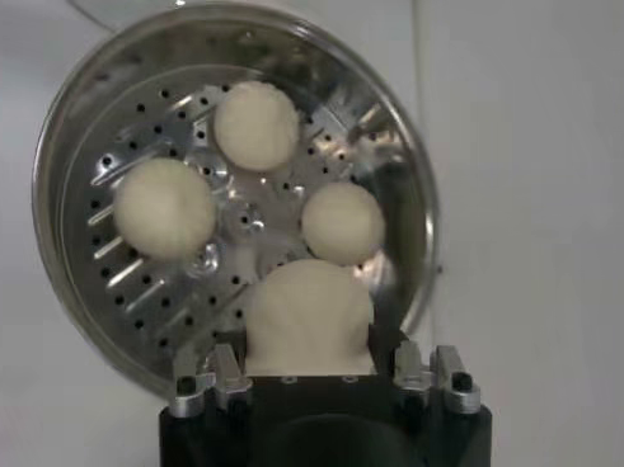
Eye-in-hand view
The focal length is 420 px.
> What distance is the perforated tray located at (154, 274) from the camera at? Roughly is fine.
316 mm
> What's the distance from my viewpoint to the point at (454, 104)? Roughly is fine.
630 mm
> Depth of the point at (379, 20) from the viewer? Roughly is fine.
660 mm
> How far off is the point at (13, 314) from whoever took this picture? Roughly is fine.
398 mm
